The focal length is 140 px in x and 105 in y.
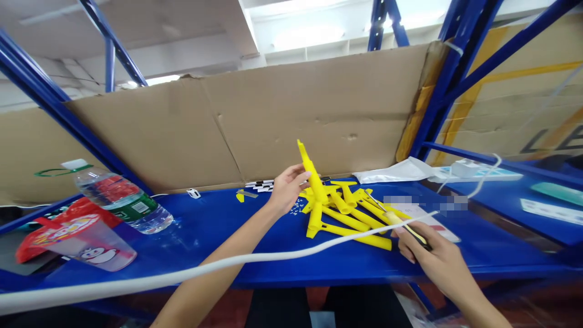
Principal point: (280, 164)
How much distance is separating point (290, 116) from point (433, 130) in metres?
0.474

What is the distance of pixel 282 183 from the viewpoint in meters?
0.331

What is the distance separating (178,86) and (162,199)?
2.174 ft

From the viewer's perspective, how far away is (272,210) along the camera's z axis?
304mm

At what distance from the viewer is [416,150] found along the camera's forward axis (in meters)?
0.522

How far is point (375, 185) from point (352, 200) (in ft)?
0.637

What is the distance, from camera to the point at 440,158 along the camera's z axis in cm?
57.4

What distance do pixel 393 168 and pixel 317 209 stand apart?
41.3 centimetres

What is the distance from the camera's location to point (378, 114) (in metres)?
0.454

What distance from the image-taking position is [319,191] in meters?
0.334

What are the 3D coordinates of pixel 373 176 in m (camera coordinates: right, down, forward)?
(0.369, 0.062, 0.567)

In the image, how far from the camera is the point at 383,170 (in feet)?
1.916

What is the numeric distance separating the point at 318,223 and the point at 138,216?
526mm

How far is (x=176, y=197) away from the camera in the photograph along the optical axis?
0.697m

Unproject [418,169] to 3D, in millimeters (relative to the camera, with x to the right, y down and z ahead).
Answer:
(507, 26, 525)

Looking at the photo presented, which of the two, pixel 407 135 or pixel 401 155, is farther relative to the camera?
pixel 401 155

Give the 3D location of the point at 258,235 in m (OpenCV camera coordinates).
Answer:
(-0.045, 0.197, 0.300)

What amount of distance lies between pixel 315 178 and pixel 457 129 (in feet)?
1.921

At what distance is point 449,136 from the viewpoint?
50.7 centimetres
